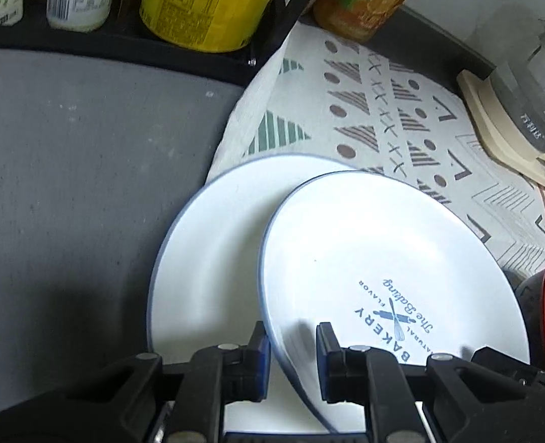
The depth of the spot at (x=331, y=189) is 0.198 metres.
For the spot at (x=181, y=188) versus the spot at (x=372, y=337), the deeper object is the spot at (x=181, y=188).
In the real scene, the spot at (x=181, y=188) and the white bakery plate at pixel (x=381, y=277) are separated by 0.135 metres, point to point.
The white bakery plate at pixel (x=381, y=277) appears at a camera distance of 0.199 metres.
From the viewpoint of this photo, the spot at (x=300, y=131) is 0.296 metres away.
